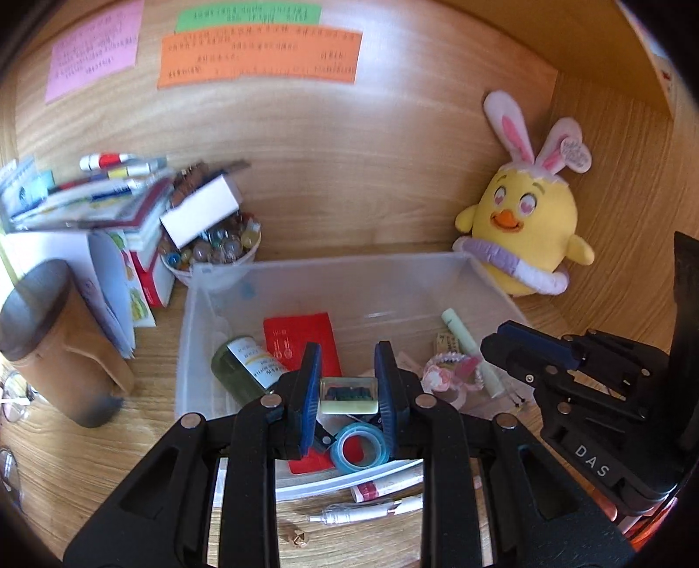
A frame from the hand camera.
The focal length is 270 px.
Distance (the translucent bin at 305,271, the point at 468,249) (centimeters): 21.3
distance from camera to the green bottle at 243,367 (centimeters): 15.1
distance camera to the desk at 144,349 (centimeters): 19.6
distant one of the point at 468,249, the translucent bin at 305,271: point at 468,249
